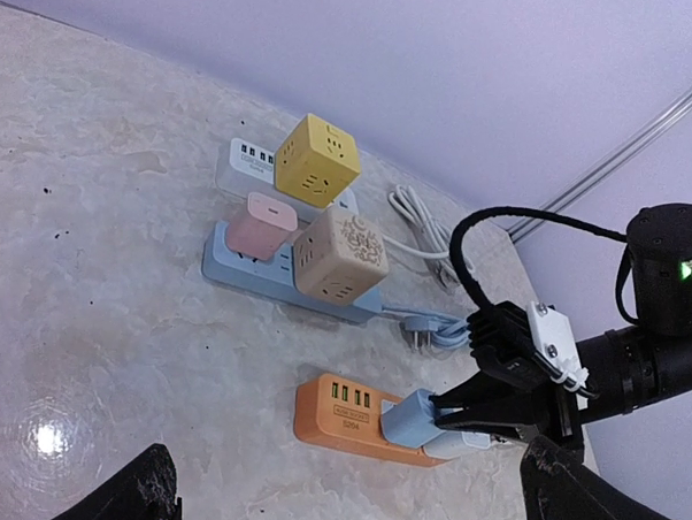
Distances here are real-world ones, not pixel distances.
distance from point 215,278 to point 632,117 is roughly 873 mm
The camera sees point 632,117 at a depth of 686 mm.
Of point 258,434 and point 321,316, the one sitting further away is point 321,316.
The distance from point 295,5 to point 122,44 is 222 mm.
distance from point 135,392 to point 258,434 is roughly 92 mm
